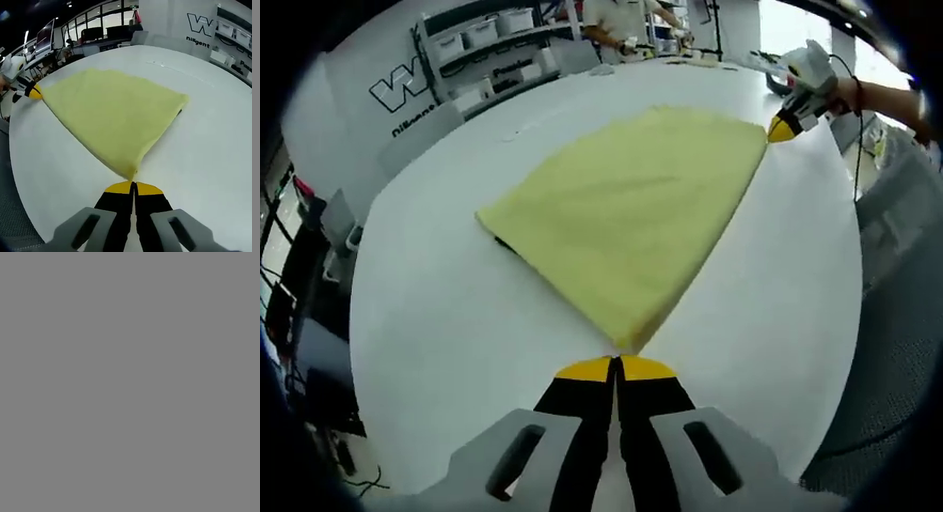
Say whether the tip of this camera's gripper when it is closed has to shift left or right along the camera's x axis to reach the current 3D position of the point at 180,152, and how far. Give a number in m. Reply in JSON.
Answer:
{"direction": "right", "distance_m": 0.057}

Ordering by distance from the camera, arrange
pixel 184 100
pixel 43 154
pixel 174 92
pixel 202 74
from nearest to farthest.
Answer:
pixel 43 154
pixel 184 100
pixel 174 92
pixel 202 74

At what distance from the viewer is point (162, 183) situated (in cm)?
11.2

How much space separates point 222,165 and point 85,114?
0.255m

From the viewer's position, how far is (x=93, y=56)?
1.919 ft

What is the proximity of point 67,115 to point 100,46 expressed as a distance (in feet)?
7.119

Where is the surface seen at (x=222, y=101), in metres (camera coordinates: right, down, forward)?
(0.277, -0.076, 0.223)

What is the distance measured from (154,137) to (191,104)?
134 mm

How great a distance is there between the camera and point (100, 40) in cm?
194.3

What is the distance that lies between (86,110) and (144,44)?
2114 mm

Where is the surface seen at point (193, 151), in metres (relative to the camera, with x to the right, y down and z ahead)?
(0.098, 0.036, 0.137)

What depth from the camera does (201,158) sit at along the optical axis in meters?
0.127

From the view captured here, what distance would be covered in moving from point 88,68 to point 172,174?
463mm

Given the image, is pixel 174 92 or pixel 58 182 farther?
pixel 174 92

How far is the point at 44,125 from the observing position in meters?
0.193

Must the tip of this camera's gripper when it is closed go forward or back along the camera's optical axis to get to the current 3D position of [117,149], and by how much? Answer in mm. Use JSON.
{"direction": "forward", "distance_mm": 21}

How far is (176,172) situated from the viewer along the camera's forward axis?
0.393 ft

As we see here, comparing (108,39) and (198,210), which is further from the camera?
(108,39)

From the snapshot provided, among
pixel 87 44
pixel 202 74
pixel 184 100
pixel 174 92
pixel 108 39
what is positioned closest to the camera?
pixel 184 100

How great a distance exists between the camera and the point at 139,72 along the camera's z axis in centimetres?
33.0

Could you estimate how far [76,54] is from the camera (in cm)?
203.1

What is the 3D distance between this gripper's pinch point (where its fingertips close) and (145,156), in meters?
0.028

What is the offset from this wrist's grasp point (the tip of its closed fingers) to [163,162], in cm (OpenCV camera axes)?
(3.0, -1.6, 0.7)

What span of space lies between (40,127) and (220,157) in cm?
34.8

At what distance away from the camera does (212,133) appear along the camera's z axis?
0.154 metres

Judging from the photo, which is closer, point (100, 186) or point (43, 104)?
point (100, 186)

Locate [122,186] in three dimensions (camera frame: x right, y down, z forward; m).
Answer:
(-0.004, 0.055, 0.090)
